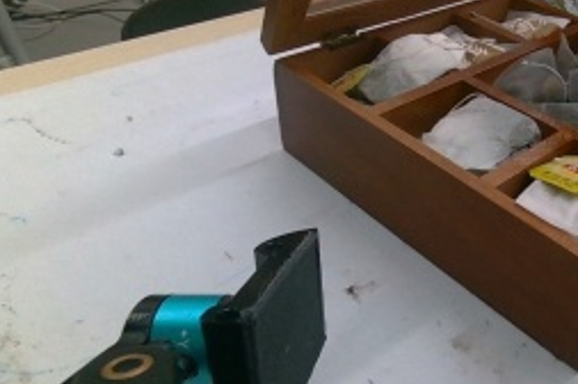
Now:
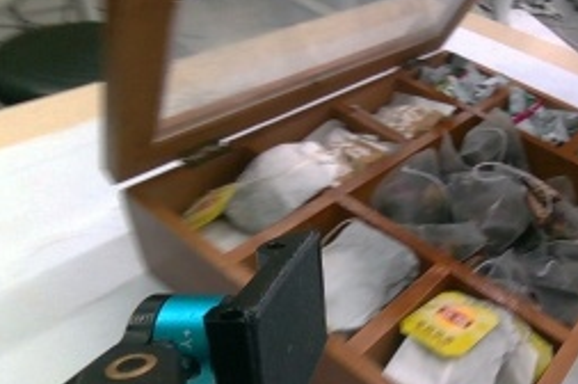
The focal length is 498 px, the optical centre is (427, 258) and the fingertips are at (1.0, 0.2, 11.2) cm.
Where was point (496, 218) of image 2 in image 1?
out of view
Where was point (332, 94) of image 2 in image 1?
[453, 4]
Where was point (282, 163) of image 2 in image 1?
[411, 48]
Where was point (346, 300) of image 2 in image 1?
[476, 148]
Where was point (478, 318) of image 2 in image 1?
out of view
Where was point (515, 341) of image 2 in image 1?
out of view
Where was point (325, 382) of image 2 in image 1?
[452, 221]
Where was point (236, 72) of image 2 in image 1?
out of view
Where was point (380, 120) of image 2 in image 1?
[499, 25]
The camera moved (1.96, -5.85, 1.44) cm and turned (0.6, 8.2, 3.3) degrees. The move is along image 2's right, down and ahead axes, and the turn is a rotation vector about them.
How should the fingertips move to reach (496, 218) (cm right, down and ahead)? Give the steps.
Match in image 1: out of view, so can't triangulate
Depth by eye ≈ 24.0 cm
Right of the camera = (x − centre x) × depth / focal length = (496 − 427) × 24.0 / 498 = 3.3 cm
Down from the camera = (y − centre y) × depth / focal length = (218 − 258) × 24.0 / 498 = -1.9 cm
Offset = (right, down, depth) − fingertips = (3.3, -1.9, 24.0) − (1.0, 0.2, 11.2) = (2.3, -2.1, 12.8) cm
Between the fingers? no
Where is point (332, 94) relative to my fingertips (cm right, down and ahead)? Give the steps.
Match in image 1: (453, 4)
Lens distortion: small
Without the rotation = (453, 4) rotated by (-0.6, -8.2, -3.3) degrees = (367, 10)
Parallax in y = 10 − 94 = -84 px
Pixels from centre = 10 − 258 = -248 px
Depth = (focal length × move down − pixels from centre × move ahead) / parallax = (498 × (-5.85) − (-248) × 1.44) / (-84) = (-2913.3 − (-357.12)) / (-84) = -2556.18 / (-84) = 30.4 cm
Right of the camera = (x − centre x) × depth / focal length = (332 − 427) × 30.4 / 498 = -5.8 cm
Down from the camera = (y − centre y) × depth / focal length = (94 − 258) × 30.4 / 498 = -10.0 cm
Offset = (right, down, depth) − fingertips = (-5.8, -10.0, 30.4) − (1.0, 0.2, 11.2) = (-6.8, -10.2, 19.2) cm
Between the fingers? no
